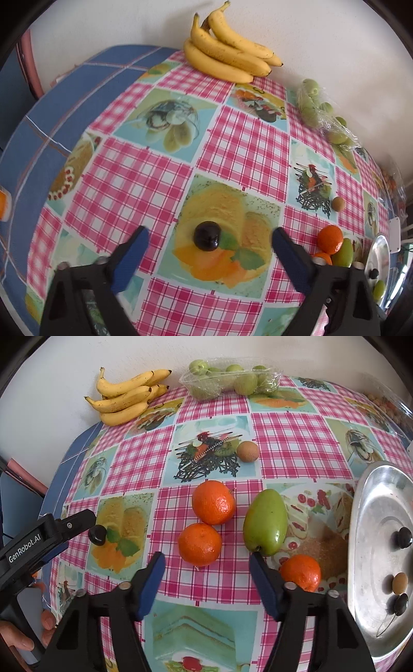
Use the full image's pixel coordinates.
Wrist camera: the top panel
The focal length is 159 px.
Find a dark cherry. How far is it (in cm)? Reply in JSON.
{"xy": [207, 236], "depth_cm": 13.1}
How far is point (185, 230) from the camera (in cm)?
15.2
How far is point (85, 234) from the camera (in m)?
0.125
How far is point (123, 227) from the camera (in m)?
0.139
